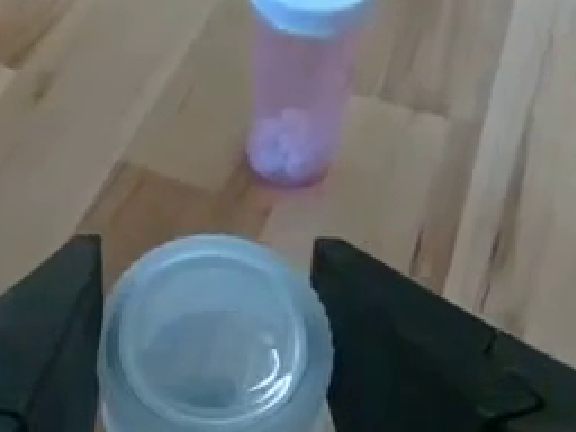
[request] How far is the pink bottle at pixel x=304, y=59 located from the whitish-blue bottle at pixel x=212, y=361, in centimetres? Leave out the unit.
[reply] 7.8
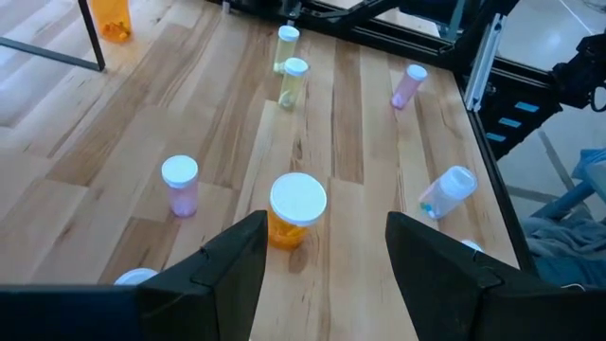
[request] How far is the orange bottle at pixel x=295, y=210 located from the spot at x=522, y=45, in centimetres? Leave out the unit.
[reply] 307.2
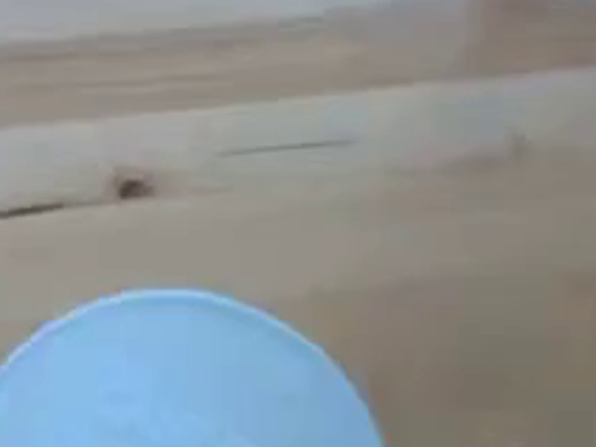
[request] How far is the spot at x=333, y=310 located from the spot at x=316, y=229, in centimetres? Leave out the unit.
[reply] 1.7
